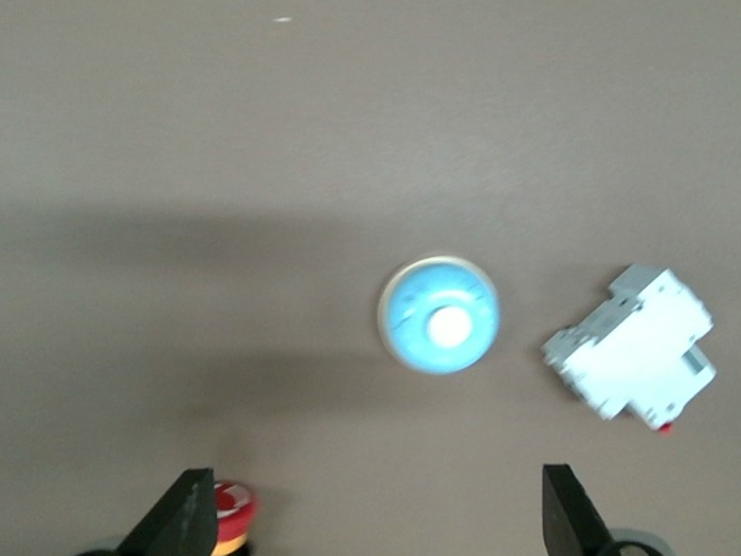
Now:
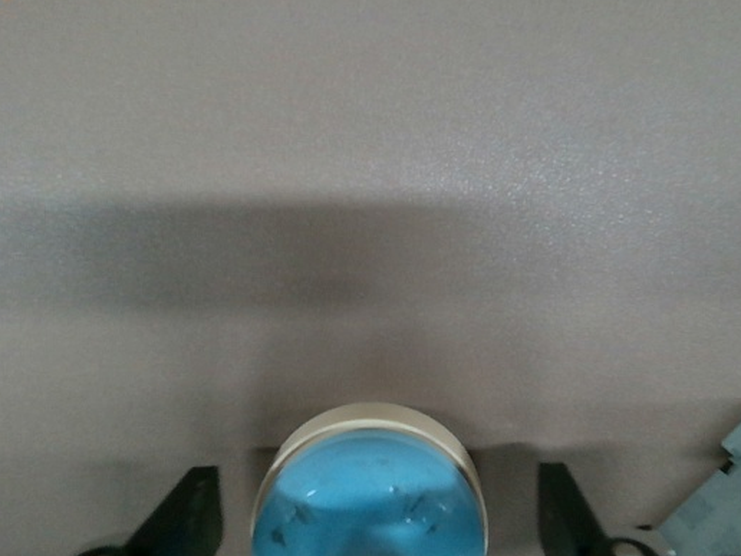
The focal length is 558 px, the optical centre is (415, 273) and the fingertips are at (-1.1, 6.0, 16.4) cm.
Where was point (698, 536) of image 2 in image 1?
[595, 323]
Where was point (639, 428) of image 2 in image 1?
[569, 276]
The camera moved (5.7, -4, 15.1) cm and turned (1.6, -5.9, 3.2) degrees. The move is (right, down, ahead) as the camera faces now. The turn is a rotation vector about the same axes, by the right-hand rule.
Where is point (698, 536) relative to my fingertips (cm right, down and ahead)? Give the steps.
In image 1: (595, 323)
Lens distortion: small
Without the rotation = (595, 323) rotated by (-1.6, 5.9, -3.2) degrees = (665, 329)
Parallax in y = 329 - 536 = -207 px
Pixels from centre = 329 - 273 = 56 px
Depth = (focal length · move down - pixels from centre · move ahead) / parallax = (558 · (-4) - 56 · 15.1) / (-207) = (-2232 - 845.6) / (-207) = -3077.6 / (-207) = 14.9 cm
Right of the camera ≈ 7.7 cm
Down from the camera ≈ 7.1 cm
Offset = (right, down, depth) - fingertips = (7.7, 7.1, 14.9) - (-1.1, 6.0, 16.4) = (8.8, 1.1, -1.5) cm
Between the fingers? no
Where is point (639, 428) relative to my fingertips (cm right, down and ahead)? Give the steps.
In image 1: (569, 276)
Lens distortion: small
Without the rotation = (569, 276) rotated by (-1.6, 5.9, -3.2) degrees = (633, 281)
Parallax in y = 281 - 428 = -147 px
Pixels from centre = 281 - 273 = 8 px
Depth = (focal length · move down - pixels from centre · move ahead) / parallax = (558 · (-4) - 8 · 15.1) / (-147) = (-2232 - 120.8) / (-147) = -2352.8 / (-147) = 16.0 cm
Right of the camera = (x - centre x) · depth / focal length = (639 - 415) · 16.0 / 558 = 6.4 cm
Down from the camera = (y - centre y) · depth / focal length = (428 - 273) · 16.0 / 558 = 4.4 cm
Offset = (right, down, depth) - fingertips = (6.4, 4.4, 16.0) - (-1.1, 6.0, 16.4) = (7.5, -1.6, -0.4) cm
Between the fingers? no
